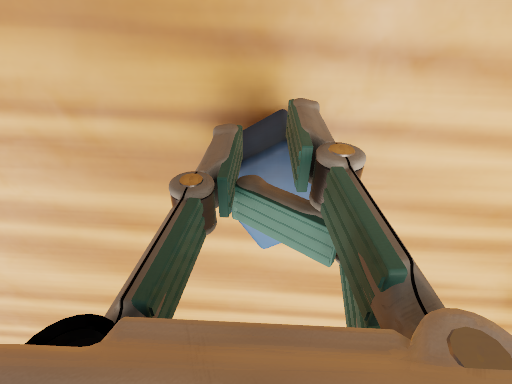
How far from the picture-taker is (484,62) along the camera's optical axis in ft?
0.530

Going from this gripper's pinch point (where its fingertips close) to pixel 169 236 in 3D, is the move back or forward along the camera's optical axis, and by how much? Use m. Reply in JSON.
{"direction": "back", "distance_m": 0.053}

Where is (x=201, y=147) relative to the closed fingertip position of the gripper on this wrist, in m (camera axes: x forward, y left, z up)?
(0.068, 0.040, 0.016)

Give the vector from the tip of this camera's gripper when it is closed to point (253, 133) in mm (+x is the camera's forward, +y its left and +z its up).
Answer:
(41, 5, 20)

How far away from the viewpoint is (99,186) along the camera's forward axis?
0.722 ft

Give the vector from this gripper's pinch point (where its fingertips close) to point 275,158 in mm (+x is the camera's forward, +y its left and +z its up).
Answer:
(15, -6, 2)

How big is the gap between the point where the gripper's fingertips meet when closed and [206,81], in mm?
75

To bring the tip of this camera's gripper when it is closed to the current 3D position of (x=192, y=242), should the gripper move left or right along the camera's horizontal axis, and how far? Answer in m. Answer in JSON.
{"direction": "left", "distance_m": 0.022}

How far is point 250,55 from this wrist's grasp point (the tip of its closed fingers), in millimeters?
72

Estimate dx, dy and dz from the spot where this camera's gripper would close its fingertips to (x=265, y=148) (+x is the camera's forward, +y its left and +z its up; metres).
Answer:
(0.016, -0.002, 0.008)

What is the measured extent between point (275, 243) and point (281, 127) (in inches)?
2.72

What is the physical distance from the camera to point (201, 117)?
0.610 ft

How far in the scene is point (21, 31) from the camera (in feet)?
0.531

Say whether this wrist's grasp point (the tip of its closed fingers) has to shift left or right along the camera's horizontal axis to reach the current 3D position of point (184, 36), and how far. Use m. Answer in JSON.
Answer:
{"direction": "left", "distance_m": 0.042}

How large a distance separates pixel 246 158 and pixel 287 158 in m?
0.021

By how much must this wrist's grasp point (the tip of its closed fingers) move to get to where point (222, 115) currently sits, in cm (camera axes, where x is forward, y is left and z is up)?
(5.5, 2.4, 3.4)

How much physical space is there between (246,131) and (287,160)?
0.047 meters

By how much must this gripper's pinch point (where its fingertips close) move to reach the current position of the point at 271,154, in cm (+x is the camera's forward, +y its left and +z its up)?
(1.4, -0.4, 0.4)

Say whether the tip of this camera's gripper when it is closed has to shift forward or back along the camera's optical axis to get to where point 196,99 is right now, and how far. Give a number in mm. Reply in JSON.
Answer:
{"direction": "forward", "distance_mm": 50}

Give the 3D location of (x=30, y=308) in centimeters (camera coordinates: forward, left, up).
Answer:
(31.7, 24.3, -12.6)
